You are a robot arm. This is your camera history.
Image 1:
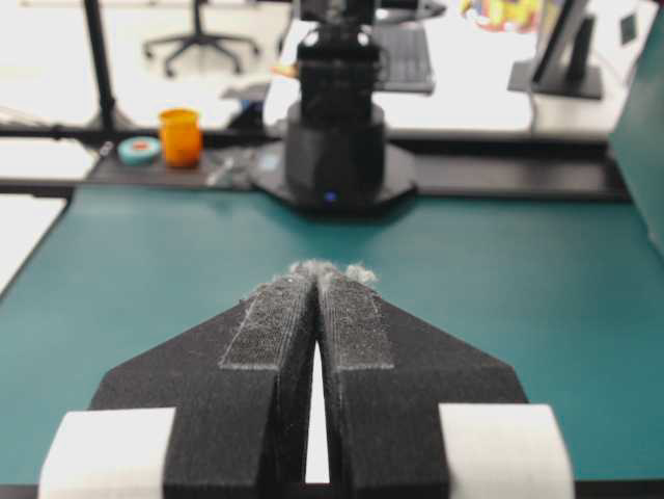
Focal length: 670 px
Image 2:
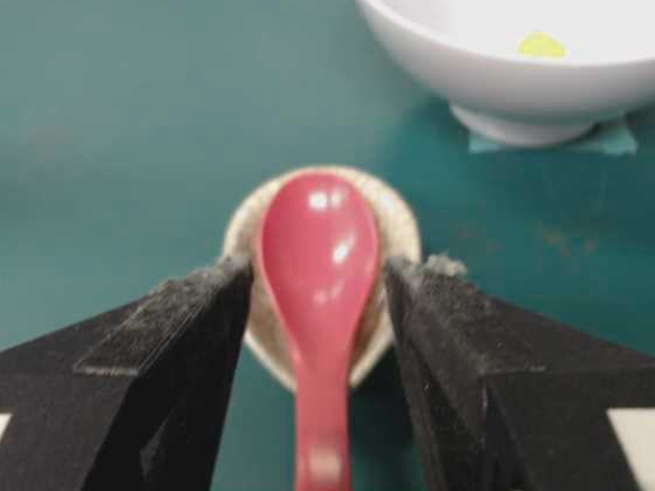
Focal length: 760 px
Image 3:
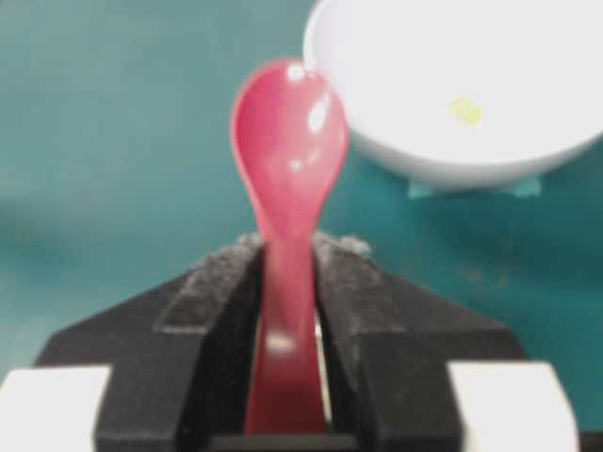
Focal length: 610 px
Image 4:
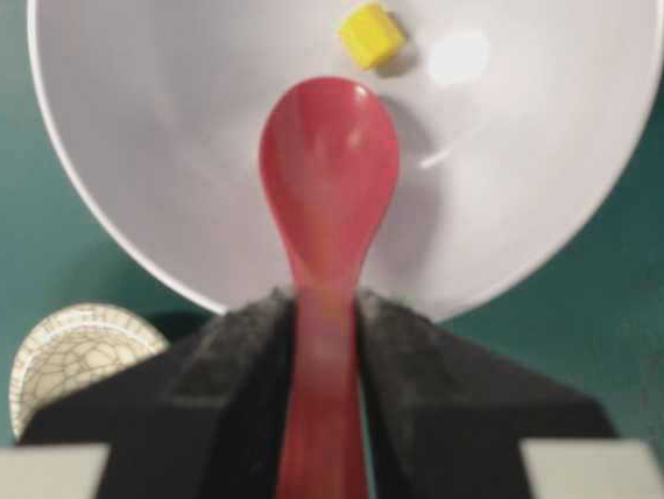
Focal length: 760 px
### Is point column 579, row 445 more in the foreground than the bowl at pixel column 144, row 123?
Yes

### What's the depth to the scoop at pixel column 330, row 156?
19.2 centimetres

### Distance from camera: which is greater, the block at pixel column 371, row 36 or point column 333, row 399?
The block at pixel column 371, row 36

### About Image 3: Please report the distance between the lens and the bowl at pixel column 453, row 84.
35.1 centimetres

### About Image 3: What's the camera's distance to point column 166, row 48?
41.2 centimetres

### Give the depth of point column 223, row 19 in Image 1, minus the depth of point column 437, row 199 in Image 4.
297.3 centimetres

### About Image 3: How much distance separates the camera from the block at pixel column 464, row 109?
33.1 centimetres

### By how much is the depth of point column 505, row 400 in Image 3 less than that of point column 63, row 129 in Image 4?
11.9 centimetres

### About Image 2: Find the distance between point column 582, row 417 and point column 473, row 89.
18.9 centimetres

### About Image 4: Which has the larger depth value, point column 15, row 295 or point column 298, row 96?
Point column 15, row 295

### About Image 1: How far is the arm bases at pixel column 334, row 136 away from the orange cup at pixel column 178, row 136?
23.8 centimetres

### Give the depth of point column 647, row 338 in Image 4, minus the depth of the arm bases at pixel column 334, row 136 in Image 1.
-47.1 centimetres

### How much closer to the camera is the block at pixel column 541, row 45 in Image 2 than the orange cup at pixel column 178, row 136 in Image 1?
52.0 centimetres

